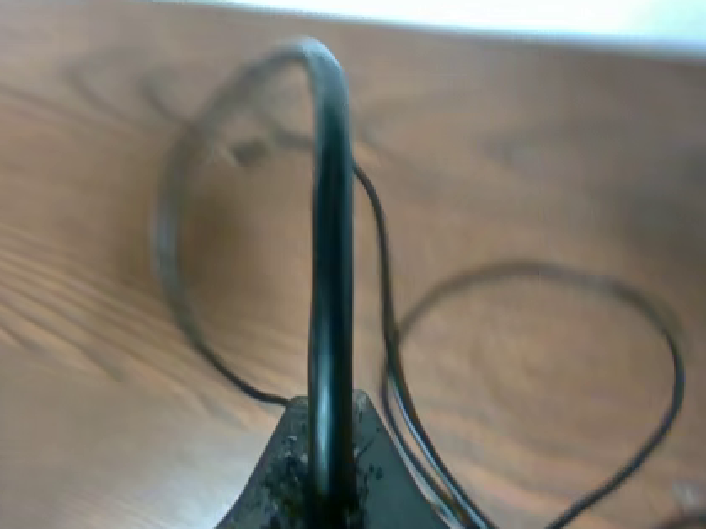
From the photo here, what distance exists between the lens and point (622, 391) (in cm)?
36.5

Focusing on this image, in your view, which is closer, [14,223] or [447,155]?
[447,155]

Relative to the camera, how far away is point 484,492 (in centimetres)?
35.9

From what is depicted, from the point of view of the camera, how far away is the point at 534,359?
1.240ft

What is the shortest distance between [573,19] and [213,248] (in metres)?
0.326

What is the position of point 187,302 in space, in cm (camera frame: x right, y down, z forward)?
(-13.1, 3.0, 42.8)

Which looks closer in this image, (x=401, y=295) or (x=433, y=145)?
(x=401, y=295)

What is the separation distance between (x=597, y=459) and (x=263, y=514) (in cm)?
34.8

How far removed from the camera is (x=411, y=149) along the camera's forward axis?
0.436 metres

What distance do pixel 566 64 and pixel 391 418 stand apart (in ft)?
0.999

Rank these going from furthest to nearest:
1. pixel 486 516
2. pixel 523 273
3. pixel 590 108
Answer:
pixel 590 108
pixel 523 273
pixel 486 516

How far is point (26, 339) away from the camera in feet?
1.446

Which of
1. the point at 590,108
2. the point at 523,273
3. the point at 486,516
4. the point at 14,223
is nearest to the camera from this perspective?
the point at 486,516

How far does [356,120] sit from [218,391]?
24.2cm

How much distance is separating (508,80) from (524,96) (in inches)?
0.80

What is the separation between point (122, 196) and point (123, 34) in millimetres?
178

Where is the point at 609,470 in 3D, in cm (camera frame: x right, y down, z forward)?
(15.9, 12.9, 35.3)

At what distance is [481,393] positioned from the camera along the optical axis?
0.377 m

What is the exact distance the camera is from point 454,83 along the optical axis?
17.60 inches

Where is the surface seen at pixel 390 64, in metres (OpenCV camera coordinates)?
(0.031, -0.169, 0.461)

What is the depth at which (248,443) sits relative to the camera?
0.389 m

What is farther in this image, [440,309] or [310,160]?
[310,160]

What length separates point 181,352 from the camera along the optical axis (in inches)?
16.40
